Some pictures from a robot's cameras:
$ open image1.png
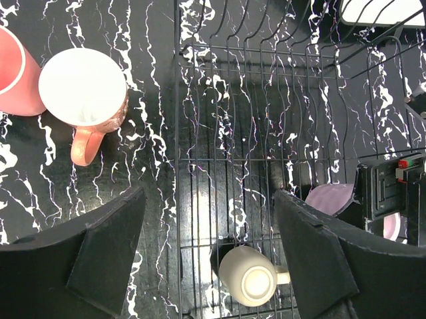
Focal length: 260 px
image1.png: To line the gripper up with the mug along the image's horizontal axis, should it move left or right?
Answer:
left
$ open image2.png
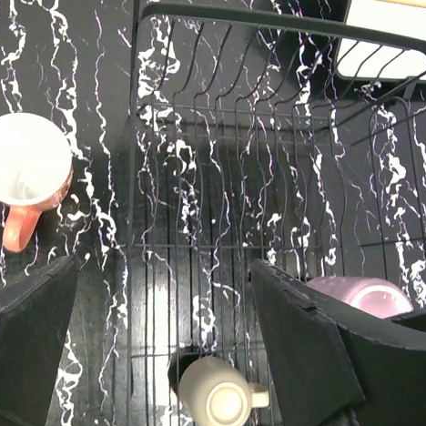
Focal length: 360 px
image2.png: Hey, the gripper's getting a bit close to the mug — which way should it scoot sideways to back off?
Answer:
right
